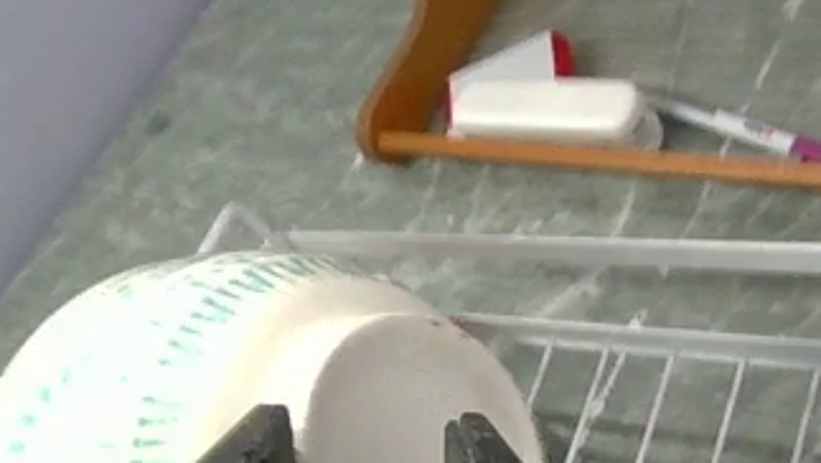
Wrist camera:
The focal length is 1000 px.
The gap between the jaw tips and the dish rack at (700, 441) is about 0.274 meters.
